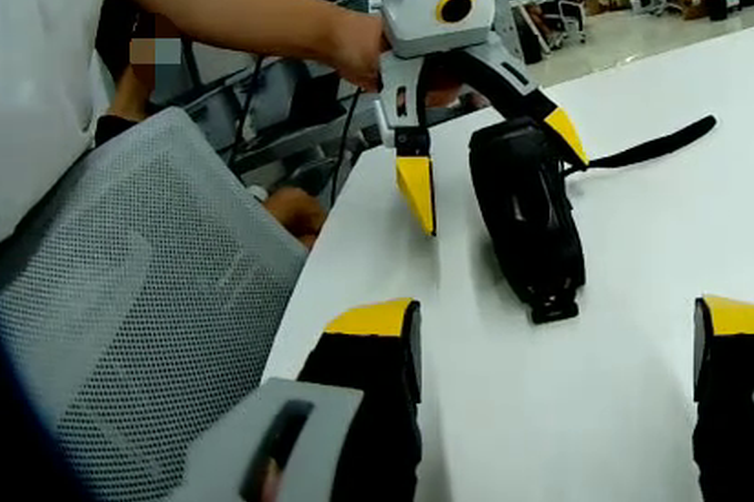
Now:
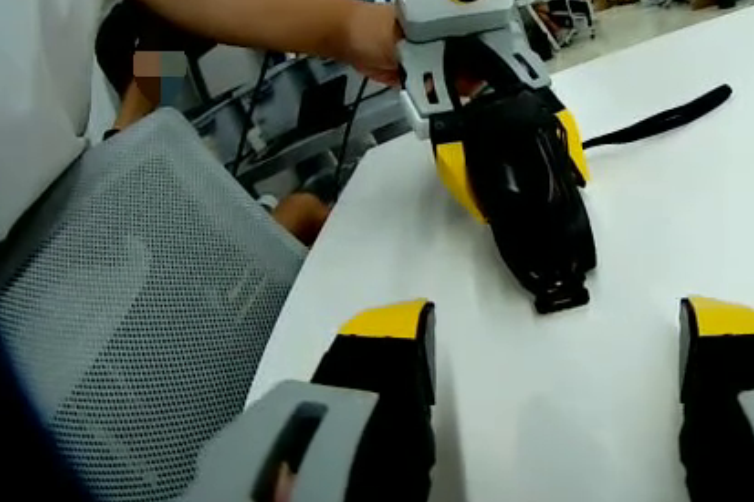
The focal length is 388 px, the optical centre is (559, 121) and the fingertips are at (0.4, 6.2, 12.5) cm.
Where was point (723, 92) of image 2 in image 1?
[709, 122]
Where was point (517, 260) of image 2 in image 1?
[514, 273]
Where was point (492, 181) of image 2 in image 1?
[498, 207]
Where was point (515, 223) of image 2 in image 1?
[514, 239]
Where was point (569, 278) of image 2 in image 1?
[562, 294]
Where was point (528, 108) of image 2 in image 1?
[533, 145]
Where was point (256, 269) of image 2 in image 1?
[259, 269]
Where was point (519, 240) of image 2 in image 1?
[517, 254]
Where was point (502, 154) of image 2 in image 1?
[509, 184]
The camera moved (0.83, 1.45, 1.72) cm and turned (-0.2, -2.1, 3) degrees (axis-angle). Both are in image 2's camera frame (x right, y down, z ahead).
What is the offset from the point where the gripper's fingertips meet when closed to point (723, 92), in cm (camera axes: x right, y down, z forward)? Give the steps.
In image 1: (709, 122)
Lens distortion: too large to triangulate
Estimated depth ≈ 29.2 cm
Right of the camera ≈ 13.2 cm
Down from the camera ≈ -2.4 cm
From the fingertips = (right, down, depth) - fingertips = (13.2, -2.4, 29.2) - (0.4, 6.2, 12.5) = (12.8, -8.6, 16.7) cm
Between the fingers? no
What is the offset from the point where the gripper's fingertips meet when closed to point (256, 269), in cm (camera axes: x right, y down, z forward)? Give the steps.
In image 1: (259, 269)
Lens distortion: too large to triangulate
Estimated depth ≈ 21.9 cm
Right of the camera ≈ -23.8 cm
Down from the camera ≈ 11.6 cm
From the fingertips = (right, down, depth) - fingertips = (-23.8, 11.6, 21.9) - (0.4, 6.2, 12.5) = (-24.2, 5.4, 9.4) cm
Between the fingers? no
